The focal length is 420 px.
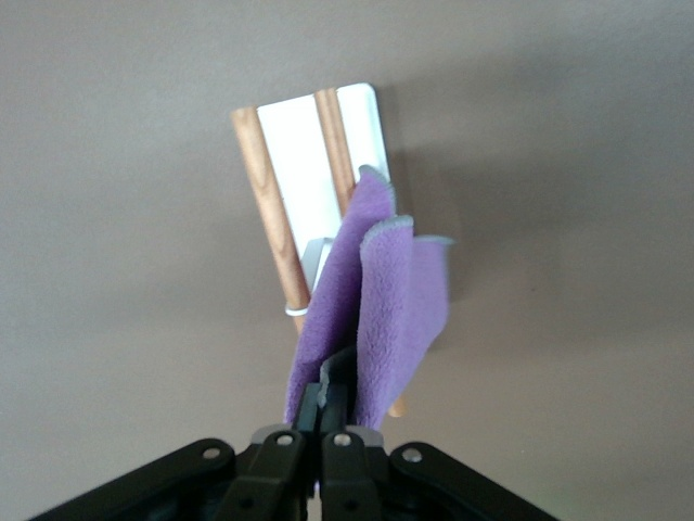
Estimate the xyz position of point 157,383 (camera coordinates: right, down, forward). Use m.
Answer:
(-0.210, 0.129, 0.455)

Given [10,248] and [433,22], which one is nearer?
[433,22]

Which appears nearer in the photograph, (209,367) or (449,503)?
(449,503)

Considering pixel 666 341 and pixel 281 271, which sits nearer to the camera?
pixel 281 271

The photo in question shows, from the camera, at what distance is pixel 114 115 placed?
349 mm

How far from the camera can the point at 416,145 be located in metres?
0.344

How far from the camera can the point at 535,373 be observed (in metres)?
0.422

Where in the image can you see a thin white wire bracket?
[309, 266]

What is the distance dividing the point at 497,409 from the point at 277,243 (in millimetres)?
325

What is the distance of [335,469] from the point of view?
4.09 inches

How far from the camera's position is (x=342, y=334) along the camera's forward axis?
7.53 inches

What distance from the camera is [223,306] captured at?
413 millimetres

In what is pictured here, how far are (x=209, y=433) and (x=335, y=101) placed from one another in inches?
15.86

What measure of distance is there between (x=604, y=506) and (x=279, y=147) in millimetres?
535

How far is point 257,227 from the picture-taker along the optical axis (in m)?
0.380

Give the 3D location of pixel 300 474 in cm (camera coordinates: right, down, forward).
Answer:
(-1.4, 5.7, 11.5)

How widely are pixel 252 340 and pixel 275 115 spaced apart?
219mm

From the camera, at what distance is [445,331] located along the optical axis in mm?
409
